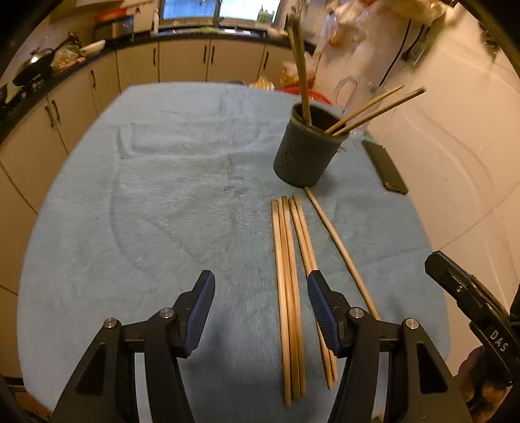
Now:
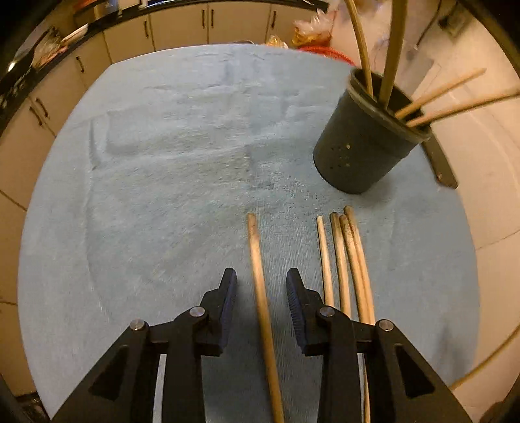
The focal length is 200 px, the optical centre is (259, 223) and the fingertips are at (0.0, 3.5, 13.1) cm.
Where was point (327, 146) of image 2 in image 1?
[279, 153]
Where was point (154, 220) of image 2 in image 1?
[164, 190]
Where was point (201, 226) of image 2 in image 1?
[194, 195]
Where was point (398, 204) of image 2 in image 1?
[340, 197]
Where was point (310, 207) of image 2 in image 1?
[267, 192]
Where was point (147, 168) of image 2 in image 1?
[161, 161]
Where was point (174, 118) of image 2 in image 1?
[181, 134]
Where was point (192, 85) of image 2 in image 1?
[195, 113]
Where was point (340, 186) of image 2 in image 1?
[291, 182]
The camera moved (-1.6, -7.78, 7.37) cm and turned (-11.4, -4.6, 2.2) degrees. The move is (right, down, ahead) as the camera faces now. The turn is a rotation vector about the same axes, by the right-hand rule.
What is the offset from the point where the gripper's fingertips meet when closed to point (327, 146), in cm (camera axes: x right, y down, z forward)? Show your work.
Same point in image 1: (279, 153)
Lens distortion: small
Without the rotation = (279, 153) rotated by (11.4, 4.6, -2.2) degrees = (294, 102)
Shift in y = 102 - 146 = -44 px
Pixels from centre = 102 - 223 = -121 px
Depth = (focal length × move down - pixels from centre × move ahead) / shift = (200 × (-7.78) - (-121) × 7.37) / (-44) = (-1556 - (-891.77)) / (-44) = -664.23 / (-44) = 15.1 cm
Right of the camera ≈ 5.7 cm
Down from the camera ≈ -6.4 cm
From the fingertips = (right, down, depth) - fingertips = (5.7, -6.4, 15.1) - (0.0, 3.5, 13.1) = (5.7, -9.9, 2.0) cm
Would the fingertips close on that exact spot? no
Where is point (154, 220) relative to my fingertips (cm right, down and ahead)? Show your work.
Same point in image 1: (164, 190)
Lens distortion: large, but it mostly cancels out here
Without the rotation = (164, 190) rotated by (11.4, 4.6, -2.2) degrees = (177, 153)
Shift in y = 153 - 220 = -67 px
Pixels from centre = 153 - 223 = -70 px
Depth = (focal length × move down - pixels from centre × move ahead) / shift = (200 × (-7.78) - (-70) × 7.37) / (-67) = (-1556 - (-515.9)) / (-67) = -1040.1 / (-67) = 15.5 cm
Right of the camera ≈ -9.0 cm
Down from the camera ≈ -0.3 cm
From the fingertips = (right, down, depth) - fingertips = (-9.0, -0.3, 15.5) - (0.0, 3.5, 13.1) = (-9.0, -3.8, 2.4) cm
Would the fingertips close on that exact spot? no
